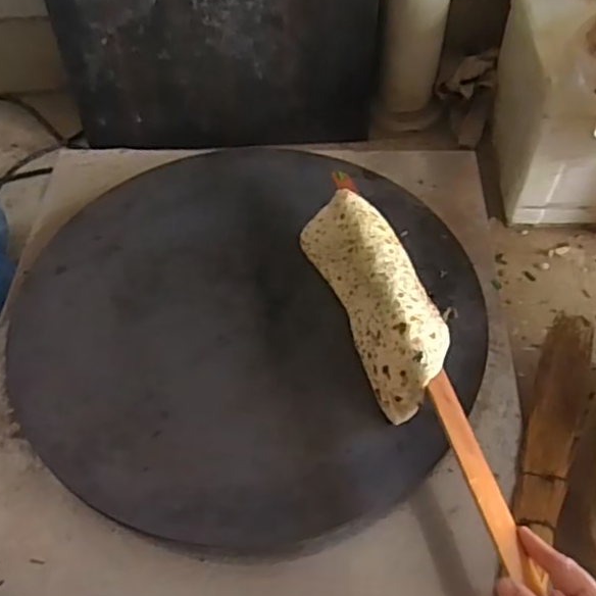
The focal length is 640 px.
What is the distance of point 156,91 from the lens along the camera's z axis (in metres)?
1.085

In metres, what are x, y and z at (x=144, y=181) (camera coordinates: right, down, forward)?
(-0.199, -0.150, 0.845)

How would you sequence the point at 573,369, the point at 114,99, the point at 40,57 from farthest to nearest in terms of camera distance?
the point at 40,57 → the point at 114,99 → the point at 573,369

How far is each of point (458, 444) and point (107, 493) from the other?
323mm

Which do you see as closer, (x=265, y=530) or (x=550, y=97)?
(x=265, y=530)

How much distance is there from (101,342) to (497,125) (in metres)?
0.790

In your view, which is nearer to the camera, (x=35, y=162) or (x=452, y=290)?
(x=452, y=290)

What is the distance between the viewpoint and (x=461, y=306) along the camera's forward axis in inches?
28.08

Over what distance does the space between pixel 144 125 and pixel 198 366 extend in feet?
1.992

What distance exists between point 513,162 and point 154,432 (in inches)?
28.06

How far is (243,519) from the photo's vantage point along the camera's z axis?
0.571m

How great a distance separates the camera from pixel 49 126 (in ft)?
3.940

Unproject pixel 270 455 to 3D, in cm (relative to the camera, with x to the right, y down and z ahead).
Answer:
(-2.5, 14.8, 59.8)

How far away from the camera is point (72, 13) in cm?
99.0

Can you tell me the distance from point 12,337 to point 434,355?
0.452m

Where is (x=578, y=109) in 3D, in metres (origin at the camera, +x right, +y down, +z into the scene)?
(0.364, -0.244, 0.848)

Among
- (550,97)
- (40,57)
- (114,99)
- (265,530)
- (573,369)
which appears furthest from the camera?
(40,57)

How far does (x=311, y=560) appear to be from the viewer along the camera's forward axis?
589 millimetres

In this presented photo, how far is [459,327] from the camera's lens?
697mm

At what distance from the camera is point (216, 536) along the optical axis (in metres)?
0.568

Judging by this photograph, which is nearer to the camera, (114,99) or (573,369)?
(573,369)

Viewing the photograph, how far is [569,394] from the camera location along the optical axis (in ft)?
2.176

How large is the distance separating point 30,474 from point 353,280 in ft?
1.281
